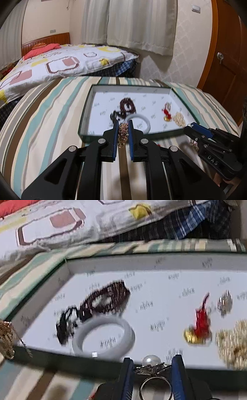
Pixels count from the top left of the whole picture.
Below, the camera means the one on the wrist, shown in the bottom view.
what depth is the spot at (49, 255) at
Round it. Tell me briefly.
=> 0.56 meters from the camera.
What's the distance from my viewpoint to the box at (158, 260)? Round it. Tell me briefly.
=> It's about 0.34 meters away.
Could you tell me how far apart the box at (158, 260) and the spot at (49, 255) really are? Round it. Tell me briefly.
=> Estimated: 0.34 meters.
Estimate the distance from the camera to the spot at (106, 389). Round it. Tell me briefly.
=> About 0.09 meters.
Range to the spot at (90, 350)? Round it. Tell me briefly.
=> Roughly 0.24 meters.
